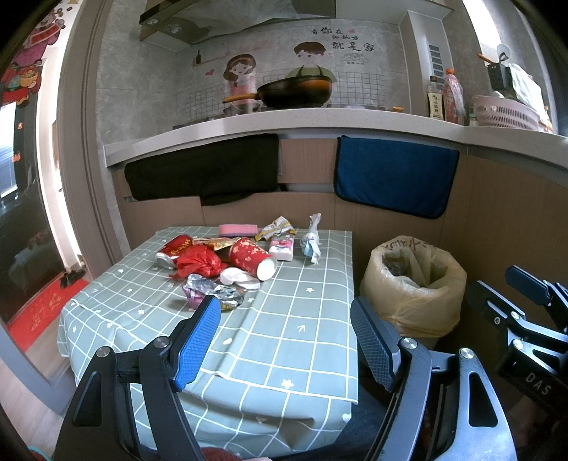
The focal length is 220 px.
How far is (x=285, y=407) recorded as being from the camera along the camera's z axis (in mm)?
186

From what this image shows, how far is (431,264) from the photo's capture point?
43.0 centimetres

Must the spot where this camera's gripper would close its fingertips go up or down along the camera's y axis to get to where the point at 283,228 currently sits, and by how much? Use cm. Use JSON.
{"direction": "up", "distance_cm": 6.4}

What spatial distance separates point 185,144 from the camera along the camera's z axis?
618 mm

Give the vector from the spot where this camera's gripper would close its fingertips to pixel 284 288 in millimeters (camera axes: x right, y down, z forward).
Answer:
(0, 56, 265)

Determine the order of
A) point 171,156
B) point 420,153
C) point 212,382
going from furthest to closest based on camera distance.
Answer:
point 171,156, point 420,153, point 212,382

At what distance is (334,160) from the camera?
0.555 metres

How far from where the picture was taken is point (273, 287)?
399 millimetres

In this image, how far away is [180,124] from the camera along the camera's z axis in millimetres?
1119

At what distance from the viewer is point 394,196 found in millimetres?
554

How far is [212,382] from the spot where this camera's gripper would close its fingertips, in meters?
0.181

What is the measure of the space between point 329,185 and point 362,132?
180mm

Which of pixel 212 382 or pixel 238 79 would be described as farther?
pixel 238 79

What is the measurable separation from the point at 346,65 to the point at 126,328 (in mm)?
1307

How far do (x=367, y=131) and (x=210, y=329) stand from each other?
591mm

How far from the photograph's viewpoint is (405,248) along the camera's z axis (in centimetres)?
45.3

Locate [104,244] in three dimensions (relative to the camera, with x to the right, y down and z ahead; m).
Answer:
(-0.806, 0.022, 0.733)

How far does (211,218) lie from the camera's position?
2.327 feet

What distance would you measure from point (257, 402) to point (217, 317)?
16.3 cm

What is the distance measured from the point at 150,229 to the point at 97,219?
27.4 cm

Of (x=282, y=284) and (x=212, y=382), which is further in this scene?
(x=282, y=284)

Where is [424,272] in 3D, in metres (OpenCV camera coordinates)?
(0.331, 0.078, 0.436)

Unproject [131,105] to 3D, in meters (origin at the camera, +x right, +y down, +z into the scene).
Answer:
(-0.763, -0.666, 0.727)

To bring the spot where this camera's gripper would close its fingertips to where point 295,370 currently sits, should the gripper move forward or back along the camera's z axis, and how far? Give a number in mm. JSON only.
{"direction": "forward", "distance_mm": 103}

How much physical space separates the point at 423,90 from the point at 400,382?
42.44 inches

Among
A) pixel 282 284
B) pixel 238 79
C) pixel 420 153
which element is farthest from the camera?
pixel 238 79

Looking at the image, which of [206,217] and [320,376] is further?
[206,217]
